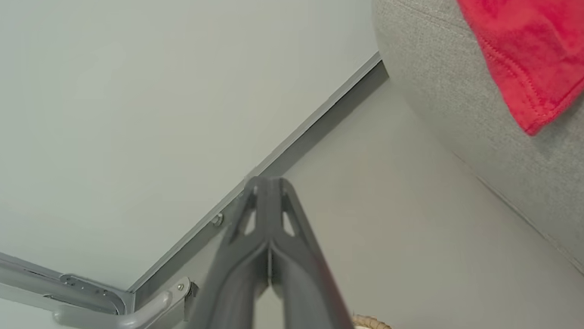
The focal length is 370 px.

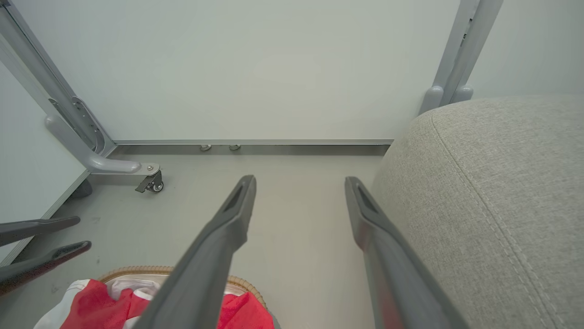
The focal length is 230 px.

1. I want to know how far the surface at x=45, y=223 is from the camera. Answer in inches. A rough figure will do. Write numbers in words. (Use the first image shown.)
Twenty-eight inches.
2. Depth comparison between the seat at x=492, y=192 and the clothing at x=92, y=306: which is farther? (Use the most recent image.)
The clothing.
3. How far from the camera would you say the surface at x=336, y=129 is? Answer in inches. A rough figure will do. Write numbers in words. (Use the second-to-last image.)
Thirty-one inches.
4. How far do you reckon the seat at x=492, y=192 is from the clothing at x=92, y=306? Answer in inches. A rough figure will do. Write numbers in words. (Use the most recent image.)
Nineteen inches.
